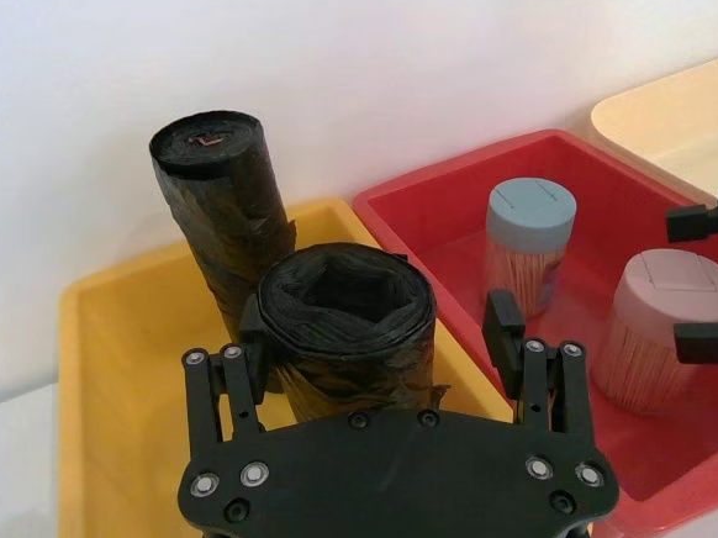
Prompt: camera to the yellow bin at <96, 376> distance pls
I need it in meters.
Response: 0.259m

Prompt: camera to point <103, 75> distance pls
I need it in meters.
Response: 0.225m

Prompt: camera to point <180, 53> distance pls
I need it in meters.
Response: 0.236m

